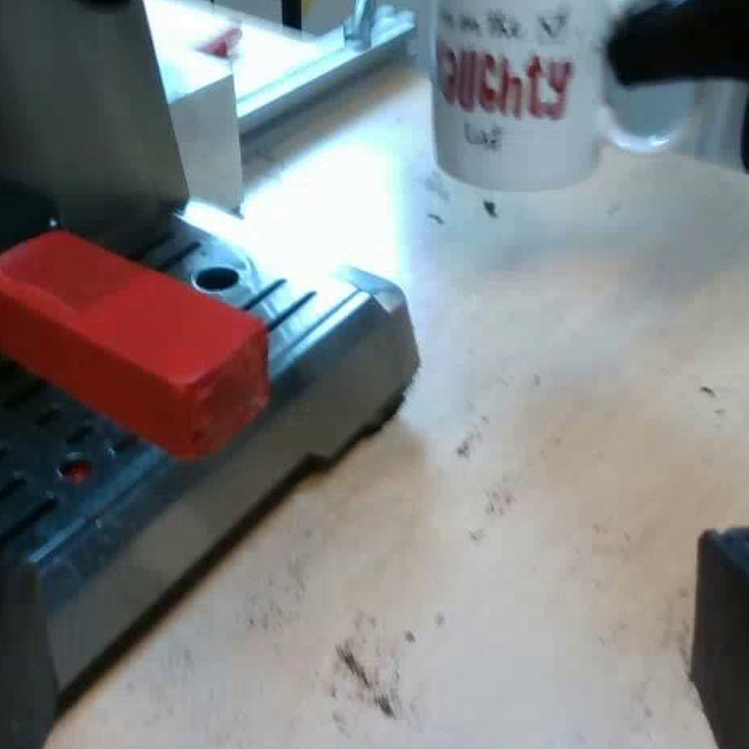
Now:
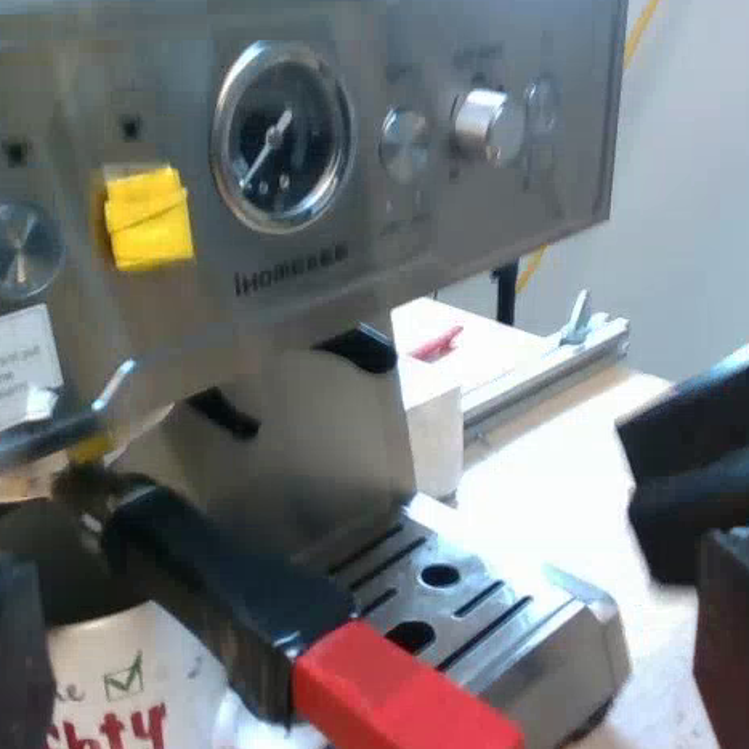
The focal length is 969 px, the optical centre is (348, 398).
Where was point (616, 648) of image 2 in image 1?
[404, 340]
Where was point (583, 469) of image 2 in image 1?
[371, 179]
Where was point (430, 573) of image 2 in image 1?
[205, 278]
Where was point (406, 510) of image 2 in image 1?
[177, 217]
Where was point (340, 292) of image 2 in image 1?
out of view
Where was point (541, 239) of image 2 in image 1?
out of view
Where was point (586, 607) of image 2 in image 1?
[371, 297]
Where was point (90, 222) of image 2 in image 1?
out of view
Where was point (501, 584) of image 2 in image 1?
[284, 283]
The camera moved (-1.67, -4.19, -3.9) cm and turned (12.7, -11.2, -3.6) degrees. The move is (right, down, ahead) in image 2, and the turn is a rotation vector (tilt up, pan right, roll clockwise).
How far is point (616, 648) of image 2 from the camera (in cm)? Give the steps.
In image 1: (404, 340)
Lens distortion: small
Without the rotation = (404, 340) rotated by (-12.7, 11.2, 3.6) degrees = (598, 568)
Shift in y = 568 - 648 = -80 px
Pixels from centre = 568 - 398 = 170 px
Depth = (focal length × move down - pixels from centre × move ahead) / shift = (969 × (-4.19) - 170 × (-3.9)) / (-80) = (-4060.11 - (-663)) / (-80) = -3397.11 / (-80) = 42.5 cm
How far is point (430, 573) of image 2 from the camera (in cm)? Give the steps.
In image 1: (205, 278)
Lens distortion: small
Without the rotation = (205, 278) rotated by (-12.7, 11.2, 3.6) degrees = (397, 492)
Shift in y = 492 - 573 = -81 px
Pixels from centre = 492 - 398 = 94 px
Depth = (focal length × move down - pixels from centre × move ahead) / shift = (969 × (-4.19) - 94 × (-3.9)) / (-81) = (-4060.11 - (-366.6)) / (-81) = -3693.51 / (-81) = 45.6 cm
